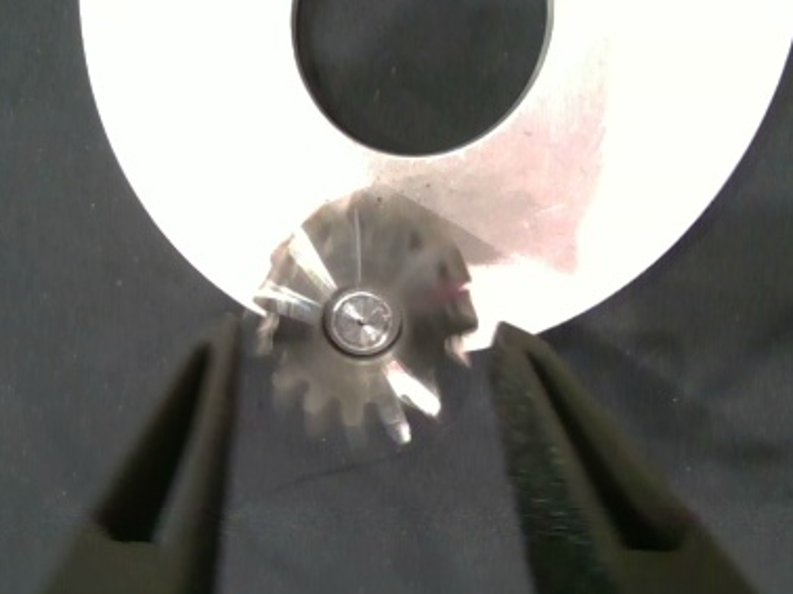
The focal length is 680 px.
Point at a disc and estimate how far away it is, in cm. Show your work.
Pixel: (584, 183)
Opposite edges: (122, 166), (733, 166)
Apparent size = 733 − 122 = 611 px
Physical size ≈ 12.8 cm
Distance from the camera = focal length × physical size / apparent size = 680 × 12.8 / 611 = 14.2 cm
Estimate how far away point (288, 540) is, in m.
0.188
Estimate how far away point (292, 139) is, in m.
0.143
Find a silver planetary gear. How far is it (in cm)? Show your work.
Pixel: (363, 290)
Opposite edges: (268, 271), (458, 352)
Apparent size = √((458 − 268)² + (352 − 271)²) = 207 px
Physical size ≈ 3.6 cm
Distance from the camera = focal length × physical size / apparent size = 680 × 3.6 / 207 = 11.8 cm
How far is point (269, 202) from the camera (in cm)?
14.8
